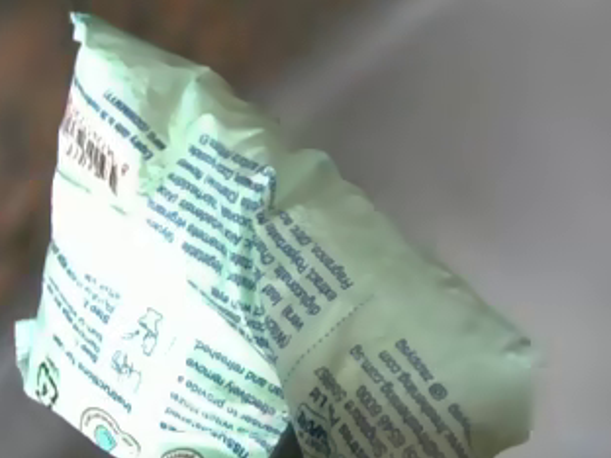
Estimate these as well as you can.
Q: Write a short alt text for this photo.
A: Close-up of a crumpled, pale packet covered in small print
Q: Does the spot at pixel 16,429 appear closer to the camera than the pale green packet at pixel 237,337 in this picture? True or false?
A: False.
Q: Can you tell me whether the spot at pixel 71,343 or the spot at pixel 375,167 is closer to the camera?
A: spot at pixel 71,343
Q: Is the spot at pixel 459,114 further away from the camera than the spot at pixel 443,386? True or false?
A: True.
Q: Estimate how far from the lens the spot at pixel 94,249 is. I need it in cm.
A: 11.3
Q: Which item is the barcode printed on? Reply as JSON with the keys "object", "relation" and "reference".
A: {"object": "barcode", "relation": "on", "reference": "crumpled packet"}
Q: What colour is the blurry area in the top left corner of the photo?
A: Brown
